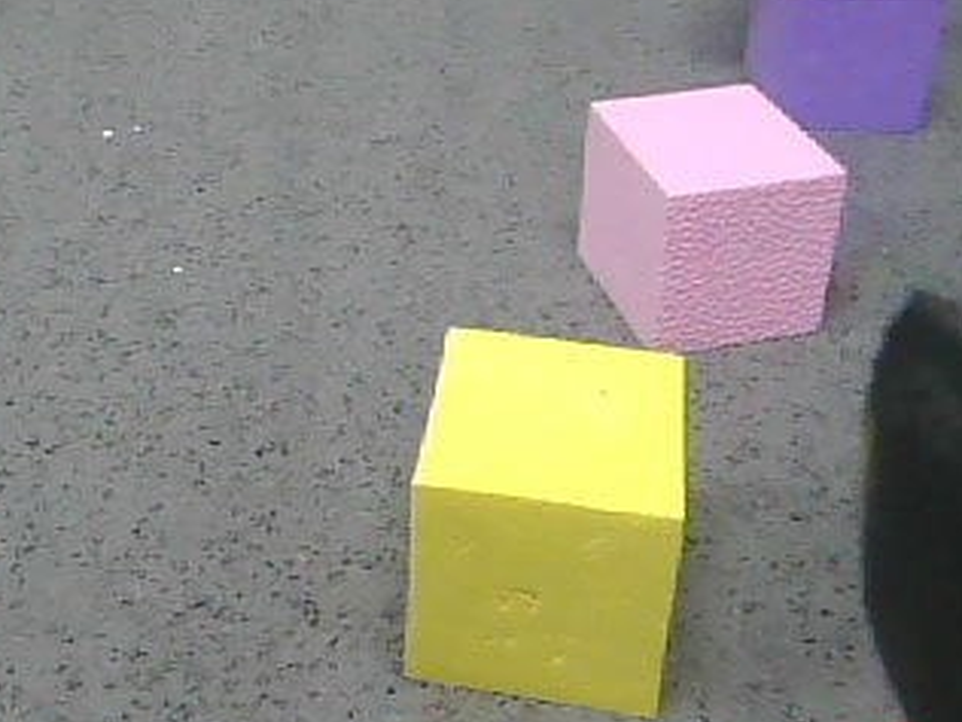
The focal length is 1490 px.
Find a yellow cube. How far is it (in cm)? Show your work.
Position in the image: (549, 491)
Opposite edges: (519, 693), (573, 343)
Apparent size = sqrt((573 - 519)**2 + (693 - 343)**2) = 354 px
True size ~ 8.3 cm
Depth = focal length * true size / apparent size = 1490 * 8.3 / 354 = 34.9 cm
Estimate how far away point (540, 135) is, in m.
0.602
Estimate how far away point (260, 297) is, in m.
0.499
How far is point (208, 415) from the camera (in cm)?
44.5
